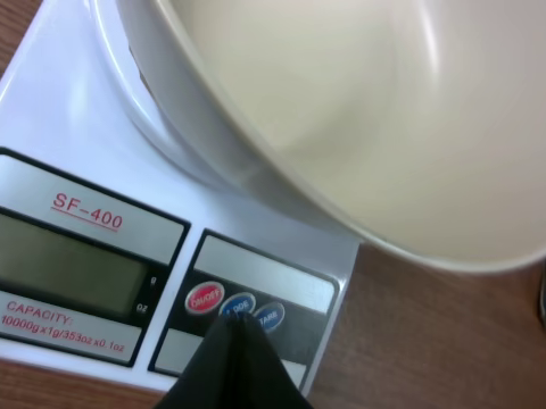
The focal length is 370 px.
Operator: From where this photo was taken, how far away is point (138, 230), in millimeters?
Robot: 125 mm
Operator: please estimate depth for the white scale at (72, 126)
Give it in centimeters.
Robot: 11.4 cm
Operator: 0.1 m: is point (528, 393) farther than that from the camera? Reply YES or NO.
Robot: YES
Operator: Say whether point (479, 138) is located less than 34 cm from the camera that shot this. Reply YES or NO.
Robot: YES
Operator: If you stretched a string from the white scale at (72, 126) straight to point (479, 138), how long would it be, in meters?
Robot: 0.143 m
